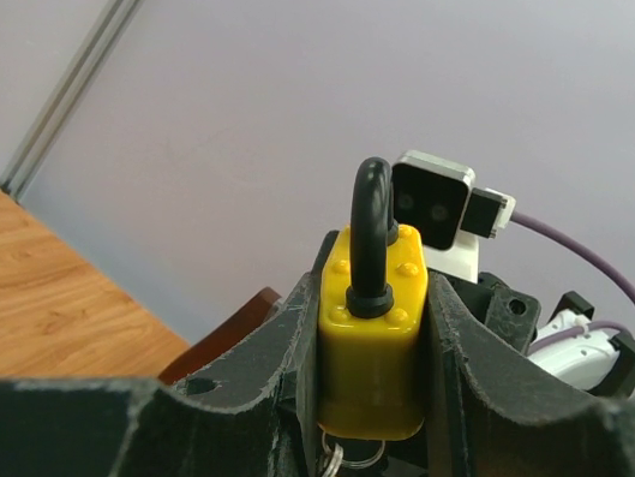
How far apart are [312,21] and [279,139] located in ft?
0.622

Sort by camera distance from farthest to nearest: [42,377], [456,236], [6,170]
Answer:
[6,170], [42,377], [456,236]

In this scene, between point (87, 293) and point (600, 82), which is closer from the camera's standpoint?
point (600, 82)

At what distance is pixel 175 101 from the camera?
2.848ft

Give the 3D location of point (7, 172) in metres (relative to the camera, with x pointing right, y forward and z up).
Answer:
(-0.512, 0.928, 0.111)

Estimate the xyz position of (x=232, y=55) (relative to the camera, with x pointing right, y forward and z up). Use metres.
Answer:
(-0.132, 0.835, 0.289)

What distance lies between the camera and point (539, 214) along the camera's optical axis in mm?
743

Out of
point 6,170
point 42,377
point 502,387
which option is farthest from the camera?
point 6,170

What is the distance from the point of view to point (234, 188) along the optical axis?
861 millimetres

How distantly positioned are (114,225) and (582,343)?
760mm

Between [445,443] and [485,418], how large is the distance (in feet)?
0.107

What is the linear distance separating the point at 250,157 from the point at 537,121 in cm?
44.7

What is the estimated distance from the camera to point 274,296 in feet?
2.143

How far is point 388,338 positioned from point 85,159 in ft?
3.012

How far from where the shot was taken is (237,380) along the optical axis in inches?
3.09

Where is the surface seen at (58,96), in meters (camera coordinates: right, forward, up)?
(-0.419, 0.894, 0.232)

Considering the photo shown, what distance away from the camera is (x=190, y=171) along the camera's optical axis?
87.7cm

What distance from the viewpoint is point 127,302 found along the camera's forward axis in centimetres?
83.5

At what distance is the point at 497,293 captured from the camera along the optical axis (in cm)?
22.8

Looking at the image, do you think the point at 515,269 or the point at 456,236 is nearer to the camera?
the point at 456,236

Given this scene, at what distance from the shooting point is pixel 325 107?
80.7 cm

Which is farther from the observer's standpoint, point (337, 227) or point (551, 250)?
point (337, 227)

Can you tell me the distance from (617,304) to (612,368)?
33.5 cm
